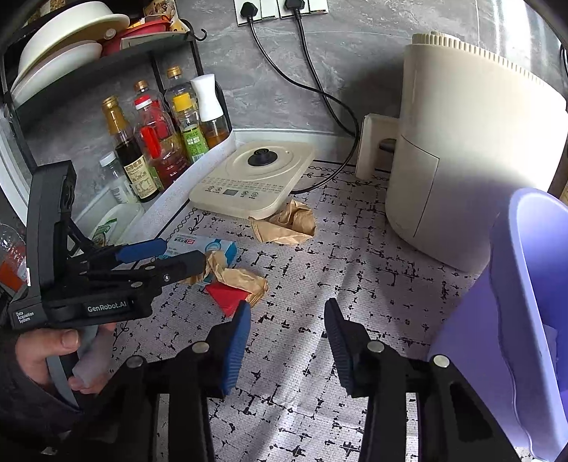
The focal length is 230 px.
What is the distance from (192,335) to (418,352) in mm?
245

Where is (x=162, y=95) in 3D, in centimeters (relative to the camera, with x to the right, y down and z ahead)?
(-32.0, -36.5, 46.6)

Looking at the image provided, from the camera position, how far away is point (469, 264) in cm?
21.0

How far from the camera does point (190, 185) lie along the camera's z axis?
16.60 inches

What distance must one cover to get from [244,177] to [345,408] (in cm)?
36.1

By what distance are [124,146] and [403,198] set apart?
491 mm

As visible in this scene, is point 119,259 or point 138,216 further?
point 138,216

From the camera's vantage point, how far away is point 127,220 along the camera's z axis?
0.38 meters

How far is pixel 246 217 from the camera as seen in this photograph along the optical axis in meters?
0.32

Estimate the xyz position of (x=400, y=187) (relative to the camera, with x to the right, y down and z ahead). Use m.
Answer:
(0.137, -0.053, 0.243)

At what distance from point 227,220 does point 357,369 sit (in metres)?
0.32

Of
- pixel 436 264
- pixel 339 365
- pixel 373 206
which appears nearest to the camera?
pixel 339 365

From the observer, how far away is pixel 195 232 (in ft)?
1.13

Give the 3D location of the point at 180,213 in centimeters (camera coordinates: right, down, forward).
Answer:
(-18.7, -3.3, 38.5)

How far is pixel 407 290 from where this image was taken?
0.754 ft

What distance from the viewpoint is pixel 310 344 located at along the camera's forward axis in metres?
0.20

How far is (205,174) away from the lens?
17.80 inches

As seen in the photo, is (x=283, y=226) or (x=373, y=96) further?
(x=373, y=96)

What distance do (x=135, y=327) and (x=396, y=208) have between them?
370mm

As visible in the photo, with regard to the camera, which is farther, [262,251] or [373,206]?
[373,206]

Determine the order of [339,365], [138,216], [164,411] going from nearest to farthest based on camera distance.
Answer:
[339,365]
[164,411]
[138,216]

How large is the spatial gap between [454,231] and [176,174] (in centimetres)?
47.1

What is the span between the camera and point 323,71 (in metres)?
0.34
